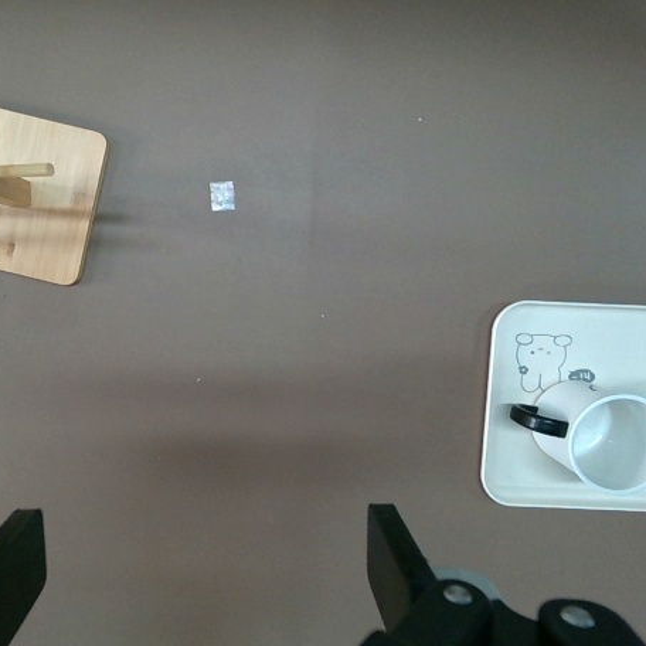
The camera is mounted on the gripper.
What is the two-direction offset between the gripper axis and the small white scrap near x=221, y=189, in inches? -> You'd move 0.5 inches left and 6.0 inches up.
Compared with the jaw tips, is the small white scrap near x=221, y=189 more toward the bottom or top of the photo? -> The small white scrap near x=221, y=189 is nearer the top of the photo than the jaw tips.
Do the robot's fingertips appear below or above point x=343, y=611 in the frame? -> In the frame, the robot's fingertips are above point x=343, y=611.
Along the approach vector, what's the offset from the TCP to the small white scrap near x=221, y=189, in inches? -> 16.5 inches from the fingertips.
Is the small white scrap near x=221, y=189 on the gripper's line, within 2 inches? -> No
